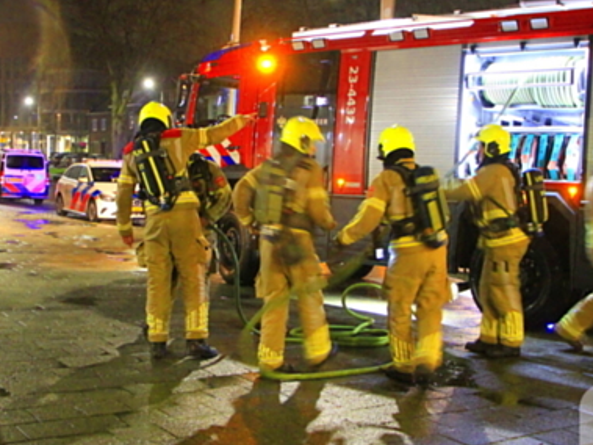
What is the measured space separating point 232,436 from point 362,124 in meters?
5.23

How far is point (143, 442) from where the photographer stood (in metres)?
4.60

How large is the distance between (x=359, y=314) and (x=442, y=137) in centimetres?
206

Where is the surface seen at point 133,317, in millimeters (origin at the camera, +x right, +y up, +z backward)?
(-1634, -948, -8228)

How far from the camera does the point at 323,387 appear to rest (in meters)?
5.91

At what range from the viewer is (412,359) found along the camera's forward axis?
236 inches

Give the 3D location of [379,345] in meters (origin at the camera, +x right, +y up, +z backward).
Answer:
(0.73, -1.08, -7.29)

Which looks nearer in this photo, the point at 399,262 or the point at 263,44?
the point at 399,262

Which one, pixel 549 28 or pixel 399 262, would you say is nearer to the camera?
pixel 399 262

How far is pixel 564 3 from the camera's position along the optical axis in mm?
8330

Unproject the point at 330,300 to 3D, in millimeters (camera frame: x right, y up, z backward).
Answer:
(405, -914, -9754)

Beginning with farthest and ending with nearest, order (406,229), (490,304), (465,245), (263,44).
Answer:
(263,44) > (465,245) > (490,304) > (406,229)

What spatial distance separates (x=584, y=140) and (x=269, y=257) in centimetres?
361

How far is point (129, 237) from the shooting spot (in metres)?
6.61

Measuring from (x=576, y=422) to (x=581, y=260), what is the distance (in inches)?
112

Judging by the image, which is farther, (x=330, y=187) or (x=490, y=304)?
(x=330, y=187)

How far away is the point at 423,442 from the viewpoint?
15.7 feet

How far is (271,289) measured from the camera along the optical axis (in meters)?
5.95

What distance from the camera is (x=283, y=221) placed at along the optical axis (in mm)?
5866

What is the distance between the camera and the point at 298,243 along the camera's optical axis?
588cm

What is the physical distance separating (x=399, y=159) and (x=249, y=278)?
16.1 ft

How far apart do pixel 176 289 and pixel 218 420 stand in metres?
1.77

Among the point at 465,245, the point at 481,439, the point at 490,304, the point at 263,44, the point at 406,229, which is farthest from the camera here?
the point at 263,44
